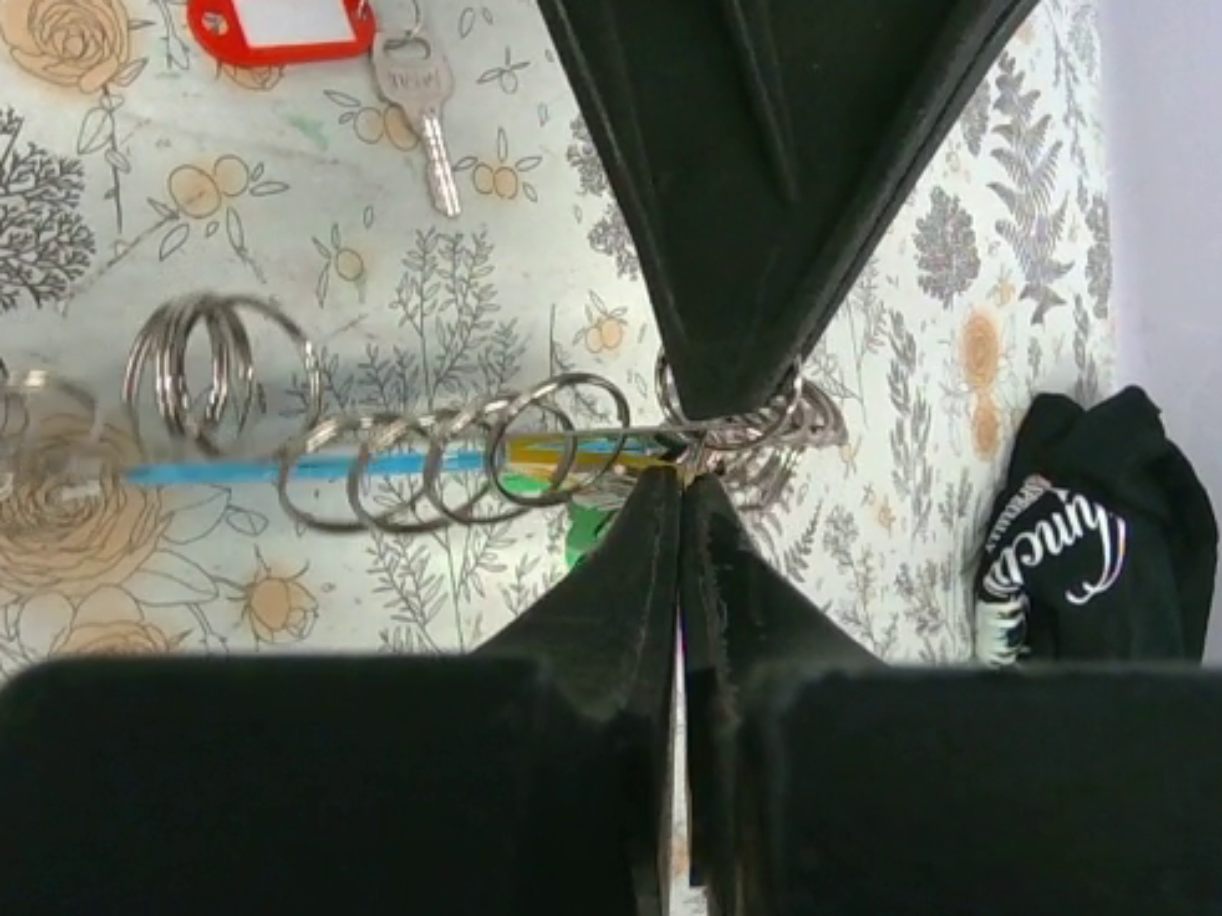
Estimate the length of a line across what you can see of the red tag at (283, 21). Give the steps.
True size ≈ 4.6 cm
Opposite edges: (190, 21), (372, 21)
Size in the image = 372 − 190 = 182 px
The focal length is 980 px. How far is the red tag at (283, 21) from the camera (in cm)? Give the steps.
Distance = focal length × true size / size in the image = 980 × 4.6 / 182 = 24.8 cm
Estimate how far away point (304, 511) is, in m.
0.249
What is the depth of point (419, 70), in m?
0.274
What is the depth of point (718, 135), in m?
0.130
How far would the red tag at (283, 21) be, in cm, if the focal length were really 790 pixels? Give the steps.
Distance = focal length × true size / size in the image = 790 × 4.6 / 182 = 20.0 cm
